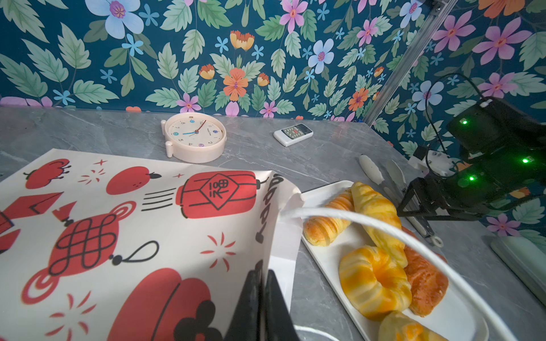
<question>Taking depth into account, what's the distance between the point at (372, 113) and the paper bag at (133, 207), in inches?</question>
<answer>~34.7 inches.</answer>
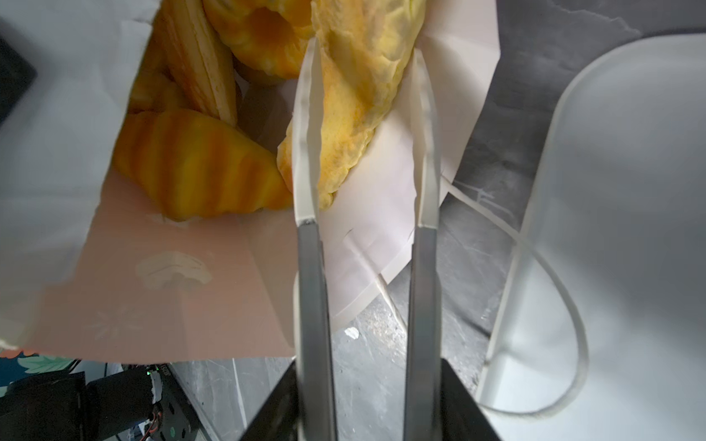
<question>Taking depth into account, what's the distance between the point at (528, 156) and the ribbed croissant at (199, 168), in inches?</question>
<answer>~8.2 inches.</answer>
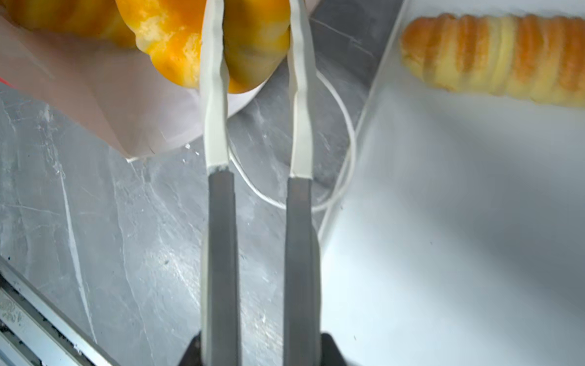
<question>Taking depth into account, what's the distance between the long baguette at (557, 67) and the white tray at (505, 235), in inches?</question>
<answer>~4.1 inches.</answer>
